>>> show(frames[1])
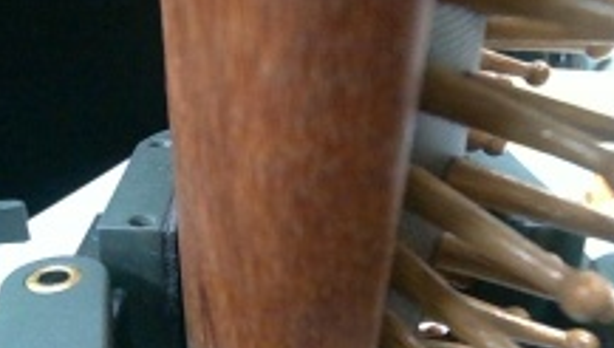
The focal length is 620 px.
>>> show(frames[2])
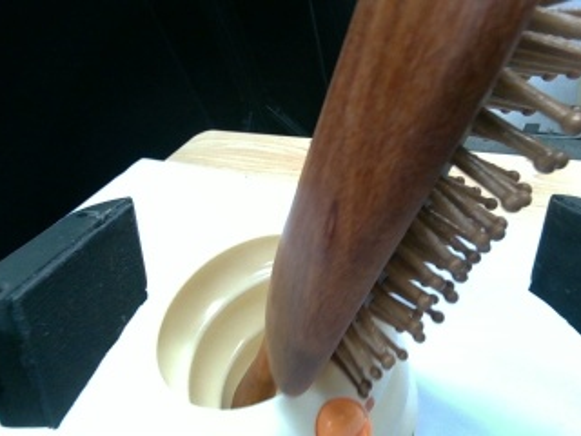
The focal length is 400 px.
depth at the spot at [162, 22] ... 1.19 m.
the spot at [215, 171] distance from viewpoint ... 0.45 m.
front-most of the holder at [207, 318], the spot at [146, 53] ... The holder at [207, 318].
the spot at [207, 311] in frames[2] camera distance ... 0.18 m.
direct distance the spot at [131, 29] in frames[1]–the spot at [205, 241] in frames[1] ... 1.31 m.
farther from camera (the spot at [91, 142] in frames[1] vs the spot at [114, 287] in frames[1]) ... The spot at [91, 142] in frames[1].
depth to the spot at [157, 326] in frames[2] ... 0.16 m.
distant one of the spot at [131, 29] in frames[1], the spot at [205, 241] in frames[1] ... The spot at [131, 29] in frames[1].
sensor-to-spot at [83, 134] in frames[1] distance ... 1.27 m.
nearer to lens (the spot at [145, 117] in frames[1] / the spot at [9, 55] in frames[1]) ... The spot at [9, 55] in frames[1].
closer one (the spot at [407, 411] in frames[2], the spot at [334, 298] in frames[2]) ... The spot at [334, 298] in frames[2].
